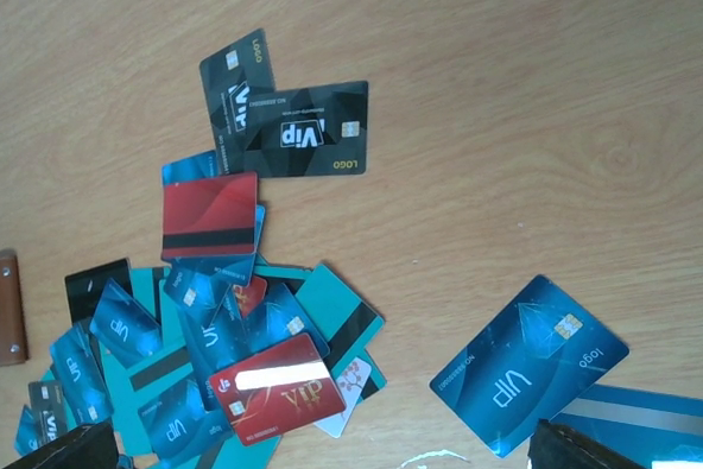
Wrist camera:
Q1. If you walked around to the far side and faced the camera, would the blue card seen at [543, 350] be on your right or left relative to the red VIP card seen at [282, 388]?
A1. left

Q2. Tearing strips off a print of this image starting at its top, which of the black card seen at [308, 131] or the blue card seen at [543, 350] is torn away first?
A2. the black card

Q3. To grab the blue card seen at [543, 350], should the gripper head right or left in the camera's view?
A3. right

